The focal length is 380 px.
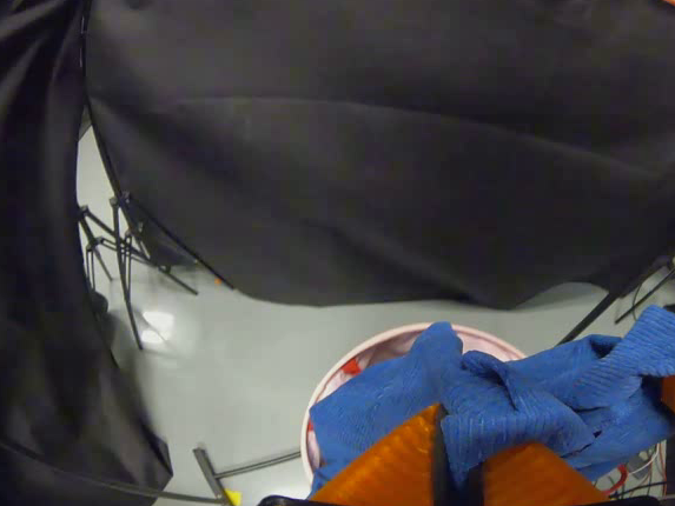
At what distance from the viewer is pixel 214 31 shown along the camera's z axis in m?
0.48

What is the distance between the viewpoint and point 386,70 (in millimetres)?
498

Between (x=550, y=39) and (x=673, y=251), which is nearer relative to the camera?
(x=550, y=39)

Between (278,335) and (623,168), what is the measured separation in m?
0.90

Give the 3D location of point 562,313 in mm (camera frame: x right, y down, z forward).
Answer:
(607, 197, 887)

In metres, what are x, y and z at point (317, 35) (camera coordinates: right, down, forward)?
(-0.057, -0.354, 0.472)

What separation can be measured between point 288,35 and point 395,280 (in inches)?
24.88

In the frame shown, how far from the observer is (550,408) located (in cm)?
11.2

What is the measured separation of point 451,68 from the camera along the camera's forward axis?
0.47 metres

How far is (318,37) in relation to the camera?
47.4cm

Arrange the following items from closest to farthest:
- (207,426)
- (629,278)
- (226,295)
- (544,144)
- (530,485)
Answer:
1. (530,485)
2. (544,144)
3. (629,278)
4. (207,426)
5. (226,295)

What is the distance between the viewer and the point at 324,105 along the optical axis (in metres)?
0.56

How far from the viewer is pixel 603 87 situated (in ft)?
1.39

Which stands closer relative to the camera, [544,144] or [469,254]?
[544,144]

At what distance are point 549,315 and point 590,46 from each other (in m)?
0.79

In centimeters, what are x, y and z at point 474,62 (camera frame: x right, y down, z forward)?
(17.6, -31.8, 45.7)

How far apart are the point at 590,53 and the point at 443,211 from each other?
0.42 m

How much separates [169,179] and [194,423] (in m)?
0.66

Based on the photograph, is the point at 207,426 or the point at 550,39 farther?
the point at 207,426

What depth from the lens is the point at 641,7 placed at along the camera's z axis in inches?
11.49

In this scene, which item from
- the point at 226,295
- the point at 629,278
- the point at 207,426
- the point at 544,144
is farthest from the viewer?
the point at 226,295

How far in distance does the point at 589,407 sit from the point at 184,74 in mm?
708

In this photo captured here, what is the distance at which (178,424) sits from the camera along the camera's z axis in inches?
33.27
